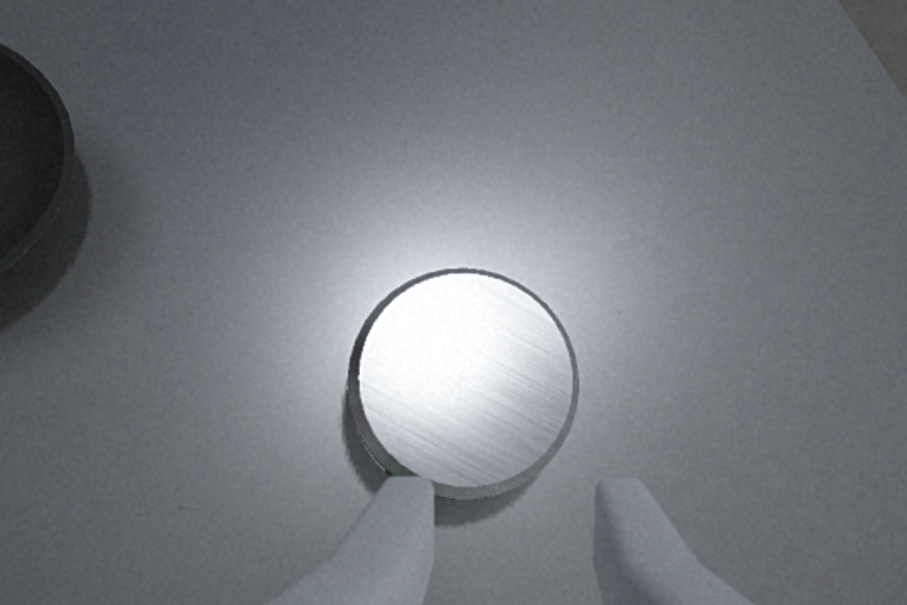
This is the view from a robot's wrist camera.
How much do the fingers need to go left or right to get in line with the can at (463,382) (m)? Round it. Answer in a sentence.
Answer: Measured sideways from the fingers, the position of the can at (463,382) is 0.02 meters left.
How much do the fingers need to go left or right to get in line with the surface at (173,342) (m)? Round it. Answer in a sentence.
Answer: Measured sideways from the fingers, the position of the surface at (173,342) is 0.13 meters left.
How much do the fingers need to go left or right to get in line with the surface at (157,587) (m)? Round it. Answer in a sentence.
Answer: Measured sideways from the fingers, the position of the surface at (157,587) is 0.12 meters left.
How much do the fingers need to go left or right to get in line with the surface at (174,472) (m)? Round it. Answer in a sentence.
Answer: Measured sideways from the fingers, the position of the surface at (174,472) is 0.12 meters left.
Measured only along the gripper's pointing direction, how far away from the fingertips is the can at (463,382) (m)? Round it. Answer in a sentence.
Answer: Projected onto the approach axis, the distance from the fingertips to the can at (463,382) comes to 0.10 meters.
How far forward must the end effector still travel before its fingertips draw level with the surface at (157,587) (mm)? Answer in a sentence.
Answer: Depth-wise, along the approach, the surface at (157,587) lies in front of the fingers by 86 millimeters.
